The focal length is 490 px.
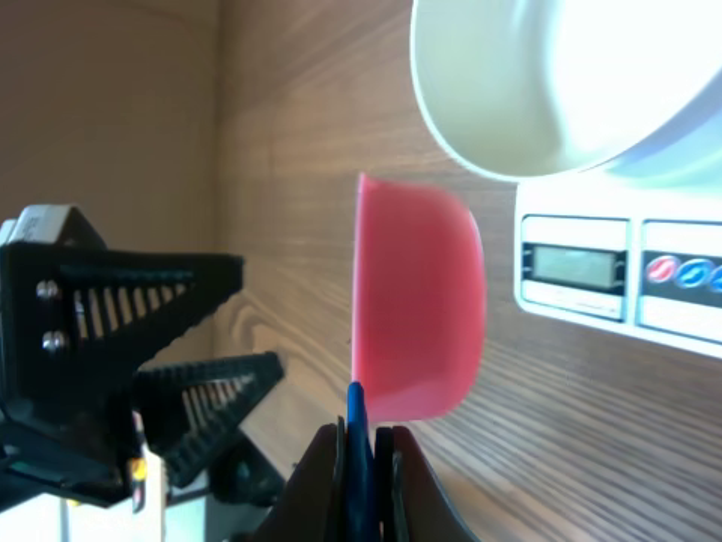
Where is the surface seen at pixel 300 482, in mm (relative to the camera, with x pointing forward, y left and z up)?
(69, 9, -30)

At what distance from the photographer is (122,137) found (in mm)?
802

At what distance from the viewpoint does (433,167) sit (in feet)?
1.315

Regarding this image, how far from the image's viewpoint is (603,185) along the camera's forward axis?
253 millimetres

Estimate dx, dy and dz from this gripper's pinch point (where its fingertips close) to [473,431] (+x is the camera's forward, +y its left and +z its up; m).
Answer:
(0.276, -0.085, -0.088)

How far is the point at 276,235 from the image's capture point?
0.673 m

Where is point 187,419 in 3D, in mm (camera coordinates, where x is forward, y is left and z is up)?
(253, 90, -77)

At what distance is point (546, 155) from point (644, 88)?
0.168ft

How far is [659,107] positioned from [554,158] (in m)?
0.049

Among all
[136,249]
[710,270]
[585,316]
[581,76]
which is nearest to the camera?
[710,270]

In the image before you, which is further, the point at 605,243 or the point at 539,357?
the point at 539,357

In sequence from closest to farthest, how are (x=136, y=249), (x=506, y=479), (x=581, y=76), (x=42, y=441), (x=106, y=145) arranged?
(x=42, y=441), (x=581, y=76), (x=506, y=479), (x=106, y=145), (x=136, y=249)

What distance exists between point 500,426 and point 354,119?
32.4 centimetres

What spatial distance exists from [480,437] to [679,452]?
0.467ft

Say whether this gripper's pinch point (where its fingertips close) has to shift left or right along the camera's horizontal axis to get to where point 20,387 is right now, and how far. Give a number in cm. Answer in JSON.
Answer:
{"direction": "left", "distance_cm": 10.1}

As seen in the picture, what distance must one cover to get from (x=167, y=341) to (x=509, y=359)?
24.7 cm

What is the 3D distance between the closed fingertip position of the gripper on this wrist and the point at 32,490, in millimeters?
160

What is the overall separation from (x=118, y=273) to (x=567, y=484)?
285mm

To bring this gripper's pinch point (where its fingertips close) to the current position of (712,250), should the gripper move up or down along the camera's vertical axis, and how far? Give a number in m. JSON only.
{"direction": "up", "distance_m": 0.044}

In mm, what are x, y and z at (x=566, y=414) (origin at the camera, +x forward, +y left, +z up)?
(303, -129, -90)

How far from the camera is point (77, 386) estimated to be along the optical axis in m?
0.151

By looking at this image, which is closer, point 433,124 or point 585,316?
point 433,124

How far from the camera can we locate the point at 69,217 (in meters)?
0.234

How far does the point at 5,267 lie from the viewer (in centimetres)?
16.2

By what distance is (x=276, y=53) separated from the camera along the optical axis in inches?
25.90

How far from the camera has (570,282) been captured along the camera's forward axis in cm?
27.7

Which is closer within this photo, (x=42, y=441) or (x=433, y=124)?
(x=42, y=441)
